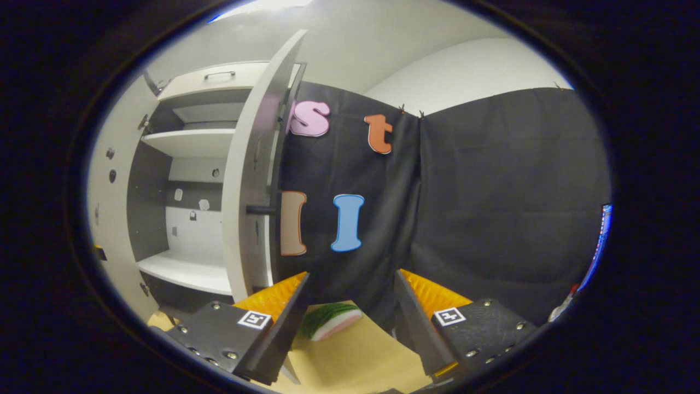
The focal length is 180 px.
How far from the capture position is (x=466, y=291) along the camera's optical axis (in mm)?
650

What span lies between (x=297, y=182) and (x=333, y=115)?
1.425 ft

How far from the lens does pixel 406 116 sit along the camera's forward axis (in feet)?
3.35

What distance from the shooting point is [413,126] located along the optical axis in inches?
40.81

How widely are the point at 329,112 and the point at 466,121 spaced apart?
778 millimetres

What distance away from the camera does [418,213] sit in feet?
3.32

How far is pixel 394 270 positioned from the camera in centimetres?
96.0

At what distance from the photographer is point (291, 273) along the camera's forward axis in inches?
28.08

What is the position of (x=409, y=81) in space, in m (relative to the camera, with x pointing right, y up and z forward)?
(0.581, 1.331, 1.265)

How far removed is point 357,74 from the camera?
1645mm

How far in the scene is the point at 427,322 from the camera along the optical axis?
6.3 cm

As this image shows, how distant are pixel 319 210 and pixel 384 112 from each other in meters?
0.77

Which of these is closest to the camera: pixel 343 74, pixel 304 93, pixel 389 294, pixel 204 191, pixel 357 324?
pixel 204 191

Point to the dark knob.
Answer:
[261,209]

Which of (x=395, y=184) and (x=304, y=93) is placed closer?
(x=304, y=93)

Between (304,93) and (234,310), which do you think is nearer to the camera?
(234,310)

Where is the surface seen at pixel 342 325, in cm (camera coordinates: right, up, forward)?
(-3.3, -55.4, 52.6)

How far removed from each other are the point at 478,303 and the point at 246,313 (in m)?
0.13

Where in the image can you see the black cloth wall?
(492, 208)
